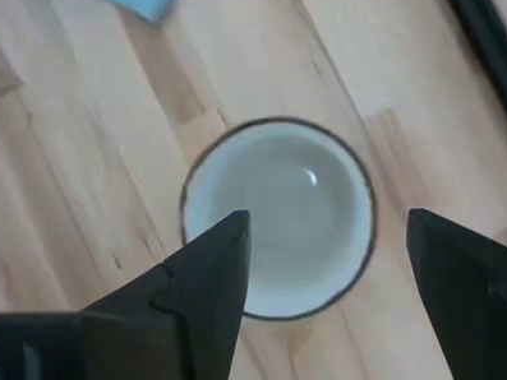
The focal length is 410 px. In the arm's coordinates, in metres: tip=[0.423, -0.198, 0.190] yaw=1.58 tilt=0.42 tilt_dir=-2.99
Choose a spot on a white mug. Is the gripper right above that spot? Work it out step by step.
White mug: at (279, 170)
Going straight down, the gripper lands at: (324, 202)
Gap right in the image ≈ -0.021 m
Gap up in the image ≈ 0.015 m
Image right, in the arm's axes = (cos(yaw), sin(yaw)) = (cos(1.58), sin(1.58)) = (-0.009, 1.000)
Image up, in the arm's axes = (-sin(yaw), cos(yaw)) = (-1.000, -0.009)
Move = gap right * image right + gap up * image up = -0.021 * (-0.009, 1.000) + 0.015 * (-1.000, -0.009) = (-0.015, -0.021) m
Goal = tip + move = (0.423, -0.198) + (-0.015, -0.021) = (0.408, -0.219) m
Length of the move = sqrt((-0.015)^2 + (-0.021)^2) = 0.026 m
Lined up (within 0.02 m)? 0.026 >= 0.02, so no
